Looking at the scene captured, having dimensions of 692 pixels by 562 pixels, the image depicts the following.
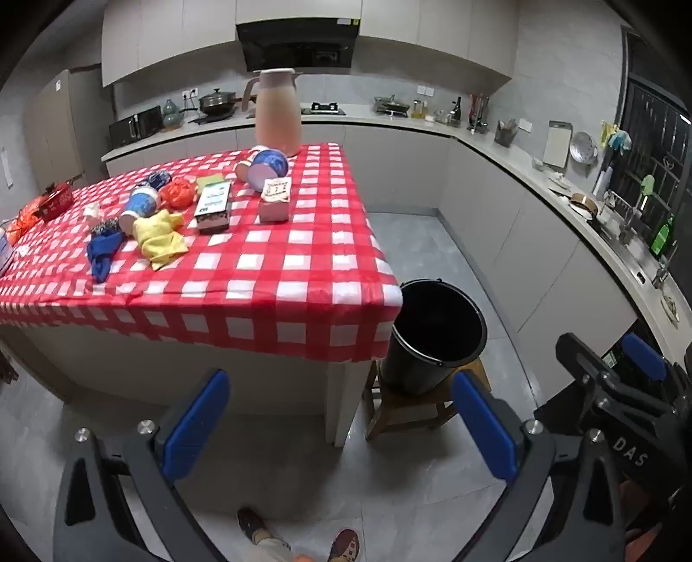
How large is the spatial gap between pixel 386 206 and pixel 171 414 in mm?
2234

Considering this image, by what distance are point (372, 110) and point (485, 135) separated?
1.024 m

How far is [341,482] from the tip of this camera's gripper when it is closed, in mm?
967

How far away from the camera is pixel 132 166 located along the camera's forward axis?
156.5 cm

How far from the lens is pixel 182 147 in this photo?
61.49 inches

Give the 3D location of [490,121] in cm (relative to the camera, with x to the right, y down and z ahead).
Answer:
(145.9, -164.7, 178.7)

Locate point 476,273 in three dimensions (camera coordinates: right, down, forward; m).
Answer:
(0.976, -0.152, 1.663)

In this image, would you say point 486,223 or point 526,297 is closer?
point 526,297

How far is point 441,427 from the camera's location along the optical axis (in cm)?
95.7

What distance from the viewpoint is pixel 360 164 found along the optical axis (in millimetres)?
1808

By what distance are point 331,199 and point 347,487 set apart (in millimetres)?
970

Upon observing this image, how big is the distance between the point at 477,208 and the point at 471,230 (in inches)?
6.81

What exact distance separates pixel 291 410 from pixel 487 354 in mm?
1008

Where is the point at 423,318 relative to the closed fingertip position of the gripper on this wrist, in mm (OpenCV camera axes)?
(226, 28, 531)

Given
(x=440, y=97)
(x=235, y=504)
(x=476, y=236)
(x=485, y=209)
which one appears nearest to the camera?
(x=235, y=504)

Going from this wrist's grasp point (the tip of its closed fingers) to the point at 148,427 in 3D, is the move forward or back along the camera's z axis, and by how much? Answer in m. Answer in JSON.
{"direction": "back", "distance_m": 0.067}

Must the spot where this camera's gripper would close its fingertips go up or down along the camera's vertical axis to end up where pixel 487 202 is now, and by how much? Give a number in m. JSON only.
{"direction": "up", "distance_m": 0.641}

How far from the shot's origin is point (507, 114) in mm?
1525

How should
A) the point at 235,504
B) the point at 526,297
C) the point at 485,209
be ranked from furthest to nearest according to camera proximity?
the point at 485,209 > the point at 526,297 > the point at 235,504

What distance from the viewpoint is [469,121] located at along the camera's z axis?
1.893 meters

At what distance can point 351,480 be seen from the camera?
32.45 inches

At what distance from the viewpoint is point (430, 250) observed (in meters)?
1.842

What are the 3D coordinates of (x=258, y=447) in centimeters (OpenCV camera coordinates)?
(-32.2, 62.6, 91.9)

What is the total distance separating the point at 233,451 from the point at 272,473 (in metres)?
0.189

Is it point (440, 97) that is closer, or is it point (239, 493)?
point (239, 493)

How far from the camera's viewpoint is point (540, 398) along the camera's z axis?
95.7cm

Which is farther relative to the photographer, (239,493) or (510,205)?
(510,205)
